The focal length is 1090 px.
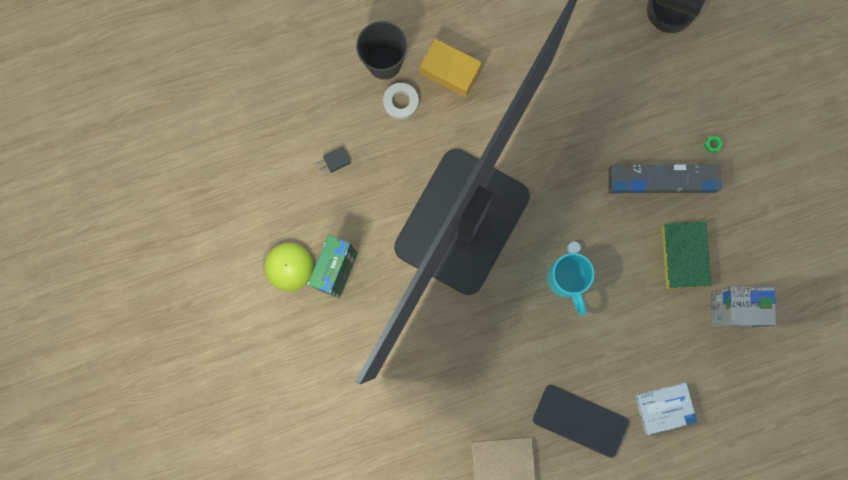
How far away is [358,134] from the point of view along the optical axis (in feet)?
6.29

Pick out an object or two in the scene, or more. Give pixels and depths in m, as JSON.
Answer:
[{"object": "box", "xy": [743, 307], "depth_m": 1.749}]

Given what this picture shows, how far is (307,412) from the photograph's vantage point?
1868 mm

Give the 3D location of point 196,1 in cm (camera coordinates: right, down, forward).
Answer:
(-40.8, -42.8, 194.6)

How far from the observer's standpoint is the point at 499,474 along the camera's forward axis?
6.007ft

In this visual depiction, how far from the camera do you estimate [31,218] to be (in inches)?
75.10

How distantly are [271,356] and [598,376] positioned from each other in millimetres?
565

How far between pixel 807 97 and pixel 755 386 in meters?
0.52

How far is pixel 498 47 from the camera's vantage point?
6.341ft

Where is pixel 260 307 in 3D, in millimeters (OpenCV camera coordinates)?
(-284, 117, 1887)

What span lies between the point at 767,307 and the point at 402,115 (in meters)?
0.69

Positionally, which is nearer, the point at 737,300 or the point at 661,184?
the point at 737,300

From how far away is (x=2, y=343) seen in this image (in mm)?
1885

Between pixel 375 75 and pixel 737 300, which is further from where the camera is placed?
pixel 375 75

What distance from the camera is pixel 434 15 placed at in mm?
1940

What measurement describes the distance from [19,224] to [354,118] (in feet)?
2.02

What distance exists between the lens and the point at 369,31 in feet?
6.05
